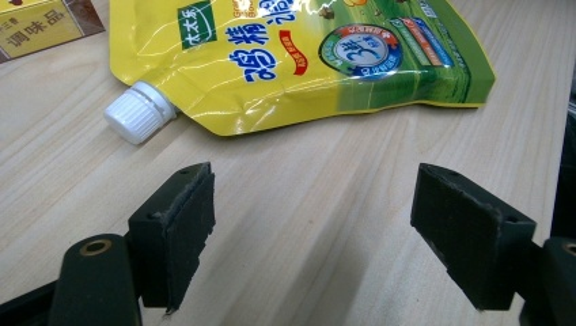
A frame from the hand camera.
Input: Assuming the axes x right, y down, z forward, what is the location of the yellow pouch in meters relative to the camera?
Output: (0.006, -0.049, 0.143)
